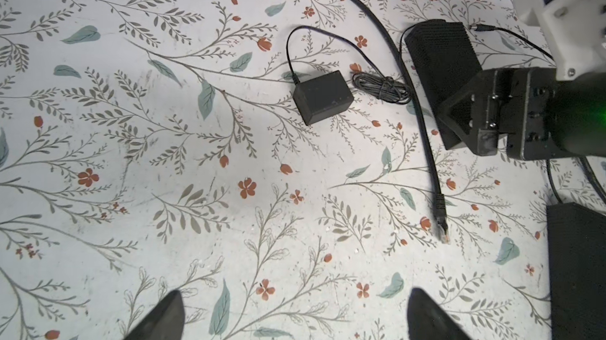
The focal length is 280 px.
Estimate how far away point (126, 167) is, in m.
0.238
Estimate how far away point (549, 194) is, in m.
0.318
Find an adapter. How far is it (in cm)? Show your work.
Position in the image: (324, 98)
Endpoints: (315, 77), (330, 116)
Size in the image = sqrt((330 - 315)^2 + (116 - 77)^2) = 42 px
Actual size: about 3.8 cm
Distance = focal length * actual size / size in the image = 280 * 3.8 / 42 = 25.3 cm
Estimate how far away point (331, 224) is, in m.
0.255
